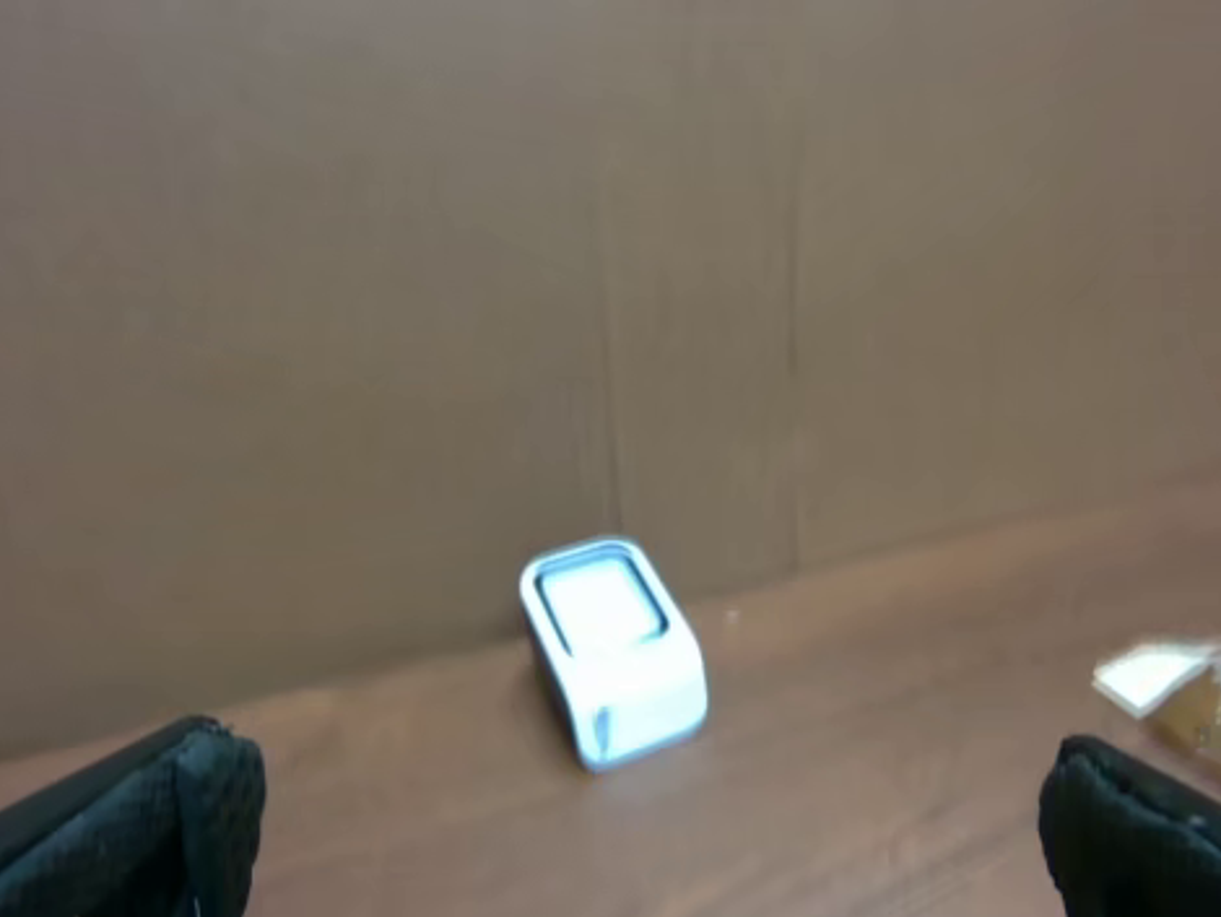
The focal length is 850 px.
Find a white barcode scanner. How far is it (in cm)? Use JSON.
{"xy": [619, 653], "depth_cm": 52.4}
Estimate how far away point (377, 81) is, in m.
0.49
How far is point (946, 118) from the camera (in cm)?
59.0
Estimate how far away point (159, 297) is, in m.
0.50
